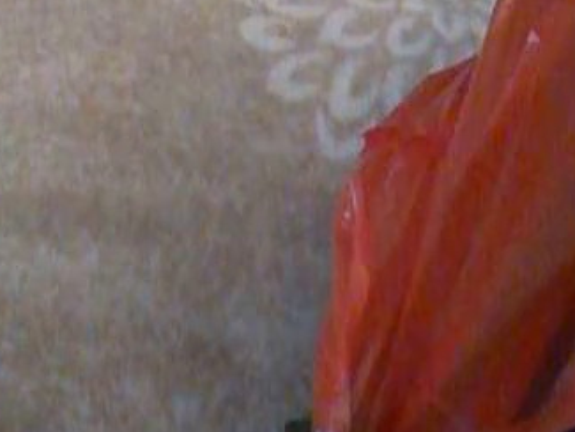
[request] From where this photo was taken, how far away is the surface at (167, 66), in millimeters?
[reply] 428
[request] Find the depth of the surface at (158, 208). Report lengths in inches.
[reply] 14.5
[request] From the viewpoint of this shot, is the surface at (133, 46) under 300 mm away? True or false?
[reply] false
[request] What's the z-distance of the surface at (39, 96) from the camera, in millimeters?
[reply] 389
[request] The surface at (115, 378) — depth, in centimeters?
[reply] 30.8
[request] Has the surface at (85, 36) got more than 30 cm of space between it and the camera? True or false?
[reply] true
